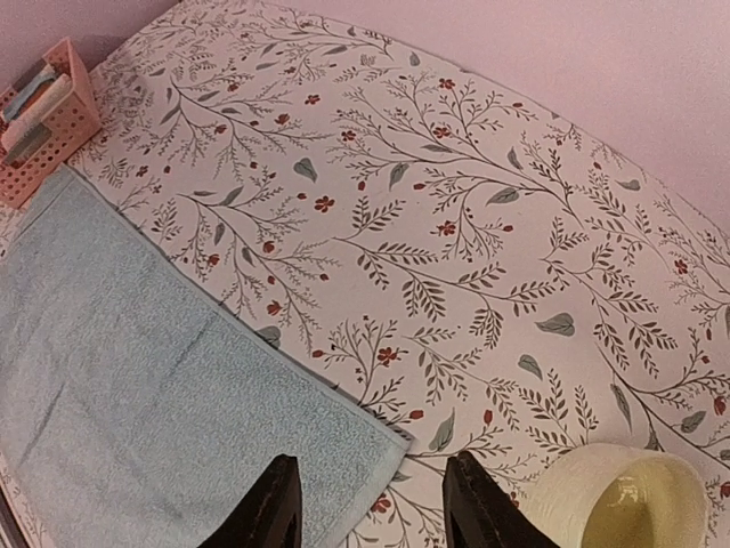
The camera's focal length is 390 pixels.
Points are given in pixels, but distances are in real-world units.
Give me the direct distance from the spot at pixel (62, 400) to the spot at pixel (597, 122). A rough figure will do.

Roughly 595 millimetres in a straight line.

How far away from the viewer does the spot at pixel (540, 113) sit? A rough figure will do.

Maybe 350 millimetres.

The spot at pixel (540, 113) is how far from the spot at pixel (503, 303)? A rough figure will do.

About 212 millimetres, straight-line.

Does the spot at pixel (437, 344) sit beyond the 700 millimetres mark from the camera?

no

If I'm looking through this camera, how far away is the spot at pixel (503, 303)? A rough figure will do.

Looks like 279 millimetres.

